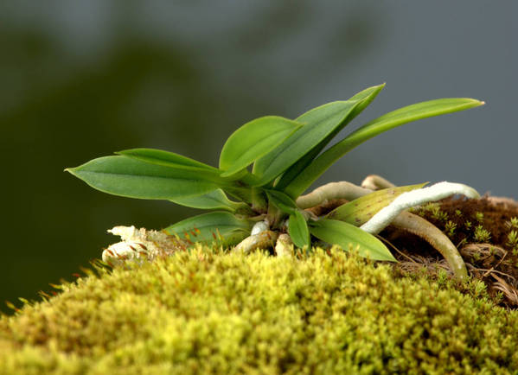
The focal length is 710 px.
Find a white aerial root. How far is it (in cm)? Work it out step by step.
Position in the image: (416, 200)
Edges: (361, 226), (472, 187)
Apparent span = √((472 - 361)² + (226 - 187)²) = 118 px
True span ≈ 3.0 cm
Depth = focal length · true span / apparent span = 710 · 3.0 / 118 = 18.1 cm
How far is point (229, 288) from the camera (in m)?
0.147
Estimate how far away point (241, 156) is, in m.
0.174
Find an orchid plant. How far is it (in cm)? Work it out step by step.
Position in the image: (280, 185)
Edges: (69, 171), (470, 188)
Apparent span = √((470 - 69)² + (188 - 171)²) = 401 px
True span ≈ 10.6 cm
Depth = focal length · true span / apparent span = 710 · 10.6 / 401 = 18.8 cm
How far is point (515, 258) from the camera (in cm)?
18.0
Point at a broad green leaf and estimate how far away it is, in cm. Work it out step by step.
Position in the image: (373, 132)
Edges: (284, 189), (475, 99)
Apparent span = √((475 - 284)² + (189 - 99)²) = 211 px
True span ≈ 5.4 cm
Depth = focal length · true span / apparent span = 710 · 5.4 / 211 = 18.2 cm
